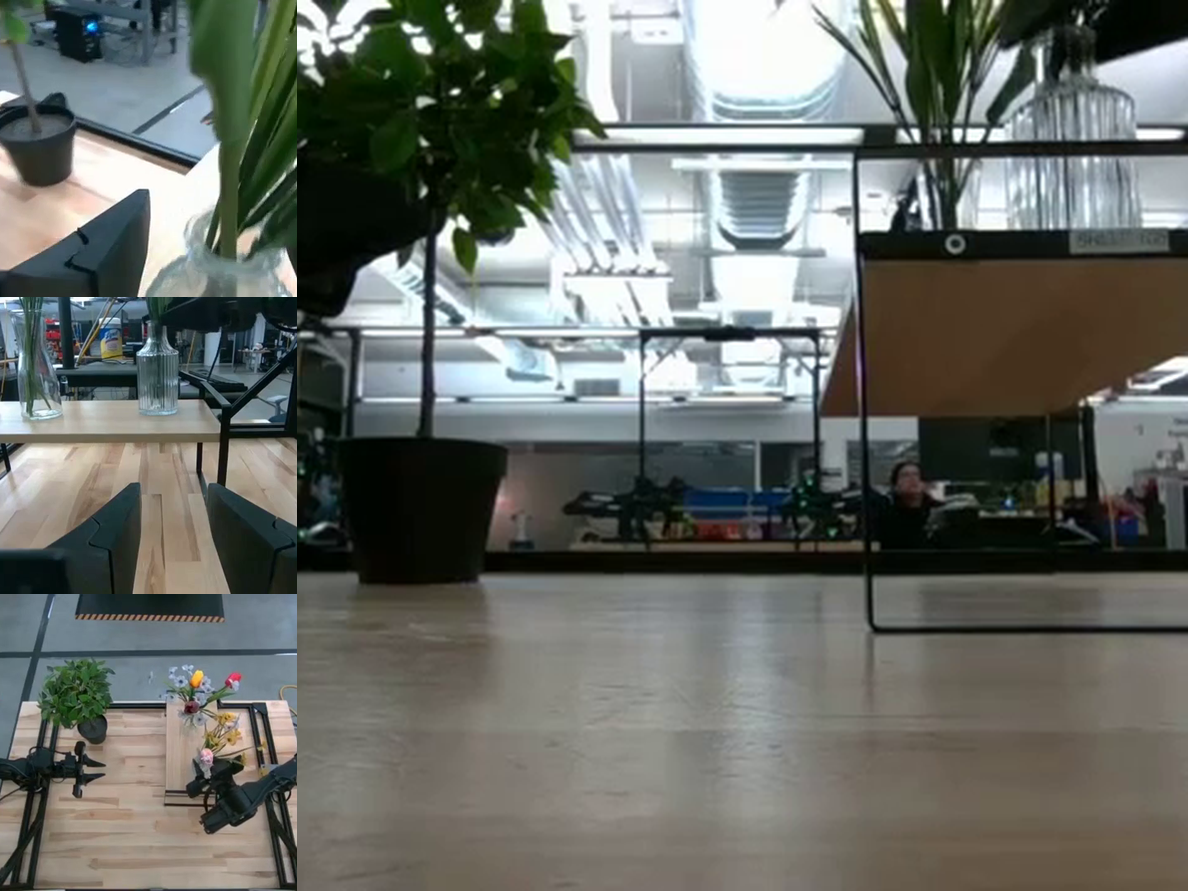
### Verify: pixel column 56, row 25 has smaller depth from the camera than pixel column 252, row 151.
No

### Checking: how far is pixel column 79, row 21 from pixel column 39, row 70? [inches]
25.8 in

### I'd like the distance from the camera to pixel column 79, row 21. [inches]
138.4 in

